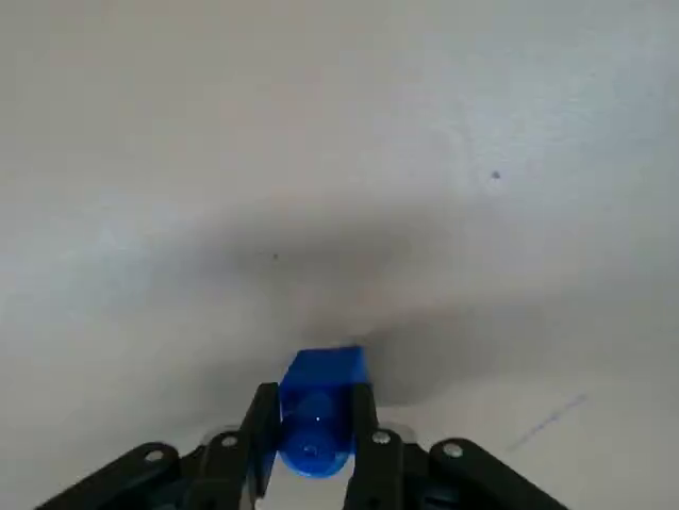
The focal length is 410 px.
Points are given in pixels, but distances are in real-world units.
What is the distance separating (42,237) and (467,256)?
0.205 m

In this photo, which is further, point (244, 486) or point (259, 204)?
point (259, 204)

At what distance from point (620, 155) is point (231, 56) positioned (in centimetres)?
16.9

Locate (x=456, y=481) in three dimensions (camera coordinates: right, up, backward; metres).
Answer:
(0.027, -0.052, -0.093)

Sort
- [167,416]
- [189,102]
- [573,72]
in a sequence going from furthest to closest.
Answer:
[167,416]
[189,102]
[573,72]

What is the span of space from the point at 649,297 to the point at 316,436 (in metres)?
0.150

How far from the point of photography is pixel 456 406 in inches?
7.47

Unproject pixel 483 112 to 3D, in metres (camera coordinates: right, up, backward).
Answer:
(0.060, 0.059, -0.170)

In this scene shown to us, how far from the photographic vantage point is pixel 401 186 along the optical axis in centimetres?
17.9

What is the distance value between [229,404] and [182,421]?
1.08 inches

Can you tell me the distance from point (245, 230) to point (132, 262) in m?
0.059

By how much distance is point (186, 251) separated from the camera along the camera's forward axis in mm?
195

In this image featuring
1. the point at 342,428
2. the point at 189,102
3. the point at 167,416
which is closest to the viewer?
the point at 342,428

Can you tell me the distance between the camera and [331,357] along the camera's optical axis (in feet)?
0.597

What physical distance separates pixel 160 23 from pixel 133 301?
0.129 meters

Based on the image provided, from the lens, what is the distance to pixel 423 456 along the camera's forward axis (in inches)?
4.26

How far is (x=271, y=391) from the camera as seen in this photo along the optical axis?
0.139 metres

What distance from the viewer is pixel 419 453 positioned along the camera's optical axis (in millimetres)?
109

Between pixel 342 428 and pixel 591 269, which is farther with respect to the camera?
pixel 591 269

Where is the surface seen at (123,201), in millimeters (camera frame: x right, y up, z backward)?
(-102, 25, -195)

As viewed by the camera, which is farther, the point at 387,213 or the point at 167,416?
the point at 167,416

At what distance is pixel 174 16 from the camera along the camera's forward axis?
180 mm

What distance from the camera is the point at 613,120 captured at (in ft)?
0.540
